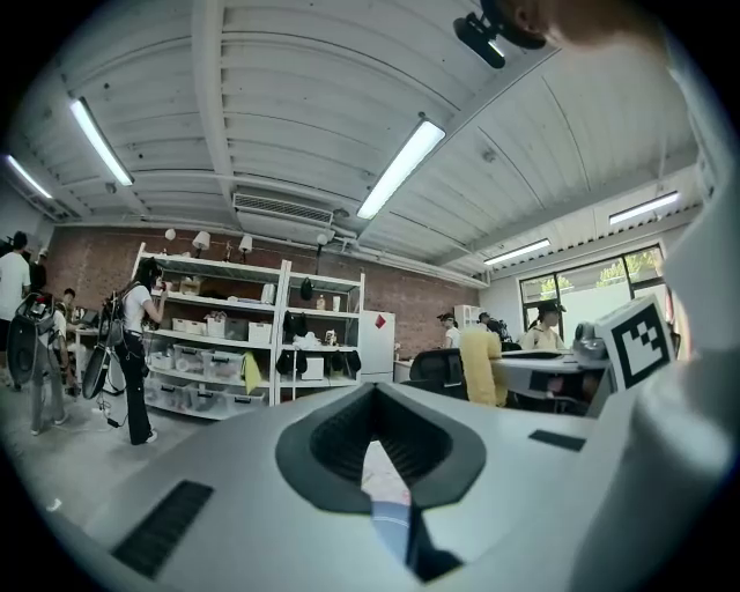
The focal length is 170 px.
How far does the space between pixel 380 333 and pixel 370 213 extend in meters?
1.49

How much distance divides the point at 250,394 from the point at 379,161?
2729 mm

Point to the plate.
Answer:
[393,526]

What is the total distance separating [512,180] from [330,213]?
2.18 m

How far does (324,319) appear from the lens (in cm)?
253.6

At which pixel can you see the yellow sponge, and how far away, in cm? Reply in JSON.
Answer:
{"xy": [482, 367], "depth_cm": 14.2}

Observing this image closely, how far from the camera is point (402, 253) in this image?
3496 millimetres

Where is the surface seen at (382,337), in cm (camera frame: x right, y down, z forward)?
(16.4, 51.2, 229.6)

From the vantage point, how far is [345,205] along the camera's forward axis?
6.901ft

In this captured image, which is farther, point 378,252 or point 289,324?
point 378,252

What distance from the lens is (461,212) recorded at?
2096 mm

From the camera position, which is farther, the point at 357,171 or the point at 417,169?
the point at 357,171

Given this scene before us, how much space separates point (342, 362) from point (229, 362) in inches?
47.71

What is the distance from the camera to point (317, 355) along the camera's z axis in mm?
2050

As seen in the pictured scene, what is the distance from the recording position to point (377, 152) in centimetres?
137.2

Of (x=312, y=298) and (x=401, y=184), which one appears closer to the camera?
(x=401, y=184)

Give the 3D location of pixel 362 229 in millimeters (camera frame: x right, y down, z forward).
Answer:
(-116, -1098, 2656)

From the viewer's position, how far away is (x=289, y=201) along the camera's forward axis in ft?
6.28

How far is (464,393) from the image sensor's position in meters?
0.75
